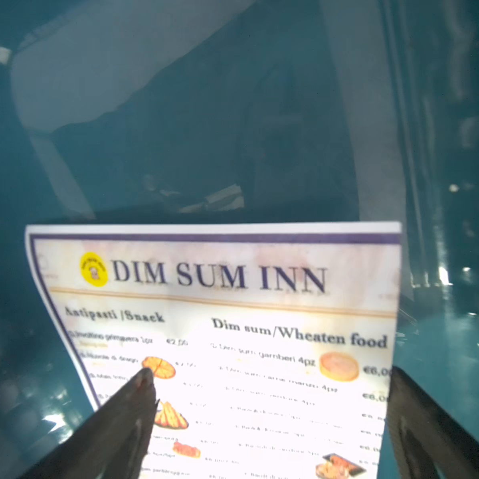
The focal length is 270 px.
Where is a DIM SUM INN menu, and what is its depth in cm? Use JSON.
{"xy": [254, 313], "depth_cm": 10.5}
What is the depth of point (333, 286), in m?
0.099
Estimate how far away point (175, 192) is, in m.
0.096
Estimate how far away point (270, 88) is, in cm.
8.1
